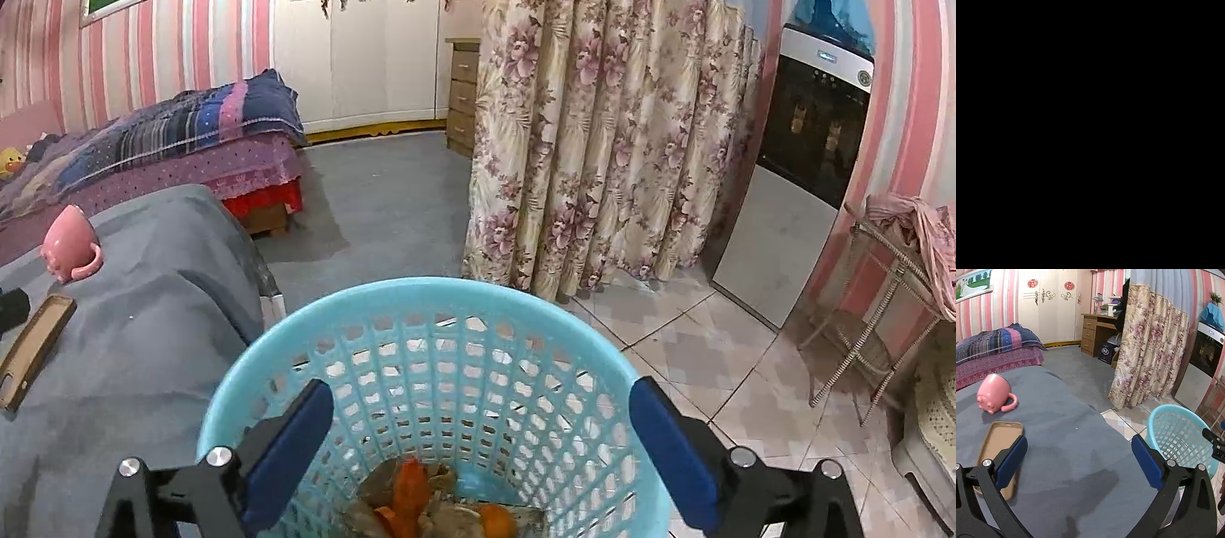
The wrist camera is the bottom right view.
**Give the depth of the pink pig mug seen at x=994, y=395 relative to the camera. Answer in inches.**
8.5

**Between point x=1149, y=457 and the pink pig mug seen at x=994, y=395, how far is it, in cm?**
28.6

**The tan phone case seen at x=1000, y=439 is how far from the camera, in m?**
0.185

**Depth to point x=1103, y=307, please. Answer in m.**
1.842

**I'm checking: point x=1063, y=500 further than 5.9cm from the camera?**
Yes

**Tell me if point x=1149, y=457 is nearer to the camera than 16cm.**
Yes

